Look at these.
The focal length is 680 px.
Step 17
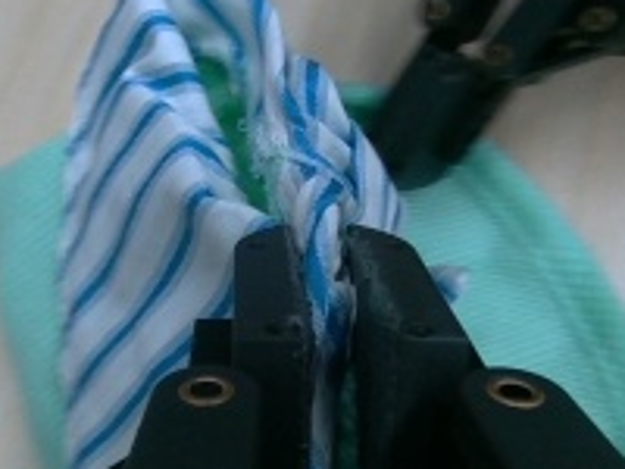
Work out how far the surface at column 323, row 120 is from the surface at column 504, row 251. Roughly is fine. Roughly 89 millimeters.
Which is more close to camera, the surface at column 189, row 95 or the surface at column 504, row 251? The surface at column 189, row 95 is closer to the camera.
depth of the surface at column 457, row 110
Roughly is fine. It's 165 millimeters away.
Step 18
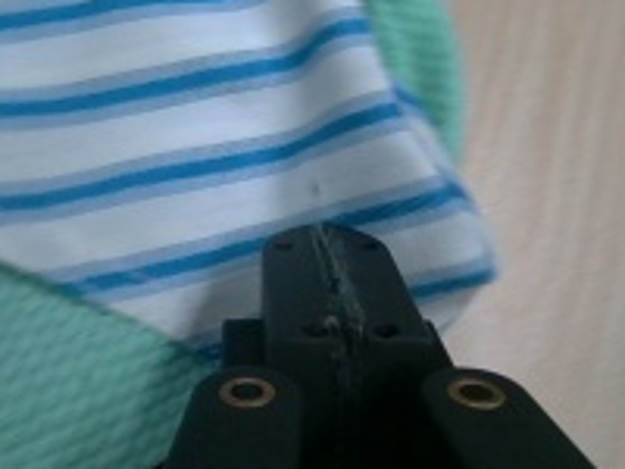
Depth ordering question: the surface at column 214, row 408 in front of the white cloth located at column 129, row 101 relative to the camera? Yes.
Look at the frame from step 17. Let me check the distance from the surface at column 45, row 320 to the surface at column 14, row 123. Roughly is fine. approx 71 millimeters
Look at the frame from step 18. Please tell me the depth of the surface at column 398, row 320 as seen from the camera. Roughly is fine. 82 millimeters.
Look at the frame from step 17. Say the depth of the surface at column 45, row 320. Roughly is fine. The surface at column 45, row 320 sits about 181 millimeters away.
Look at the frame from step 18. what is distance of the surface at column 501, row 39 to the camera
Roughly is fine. Estimated at 158 millimeters.
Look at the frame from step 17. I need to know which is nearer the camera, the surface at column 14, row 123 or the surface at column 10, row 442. It's the surface at column 10, row 442.
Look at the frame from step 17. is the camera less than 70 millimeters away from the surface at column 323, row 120 No.
